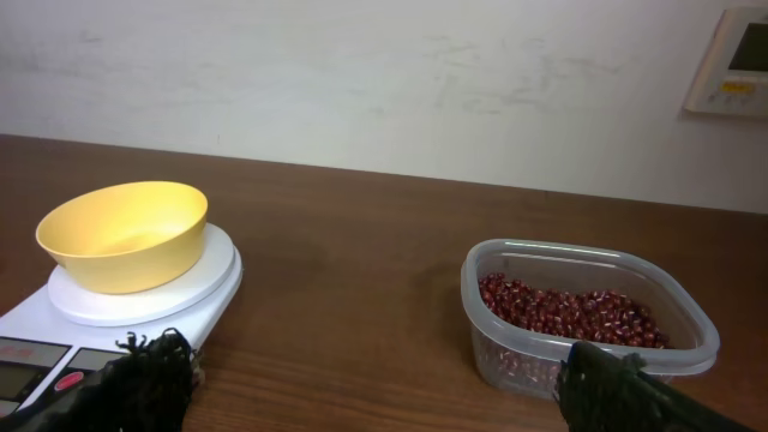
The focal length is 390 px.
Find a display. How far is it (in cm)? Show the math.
Location: (748, 48)
Edge pixels: (748, 25), (748, 70)
Apparent size = 70 − 25 = 45 px
Physical size ≈ 5.2 cm
Depth = focal length × physical size ÷ apparent size = 390 × 5.2 ÷ 45 = 45.1 cm
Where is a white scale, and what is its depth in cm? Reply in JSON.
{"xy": [63, 329], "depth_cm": 28.7}
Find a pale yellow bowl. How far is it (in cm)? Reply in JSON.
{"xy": [121, 234], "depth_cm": 36.0}
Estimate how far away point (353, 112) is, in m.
0.593
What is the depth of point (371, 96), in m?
0.578
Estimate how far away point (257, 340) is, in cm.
31.8
